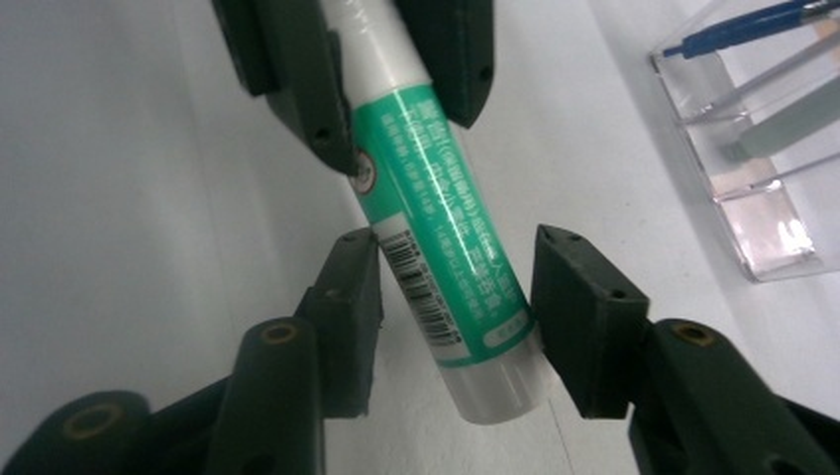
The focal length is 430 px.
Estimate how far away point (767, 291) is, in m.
0.203
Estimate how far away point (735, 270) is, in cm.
19.9
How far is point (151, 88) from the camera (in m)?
0.130
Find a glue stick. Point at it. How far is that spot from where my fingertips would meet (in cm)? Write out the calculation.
Where the fingertips would meet: at (453, 262), depth ≈ 11.2 cm
Glue stick: at (413, 183), depth ≈ 8.5 cm
Forward = object depth − fingertip depth = 8.5 − 11.2 = -2.7 cm
Right of the fingertips ≈ -1.0 cm
Down from the fingertips ≈ -1.7 cm
Distance = √(forward² + right² + down²) = √((-2.7)² + (-1.0)² + (-1.7)²) = 3.3 cm
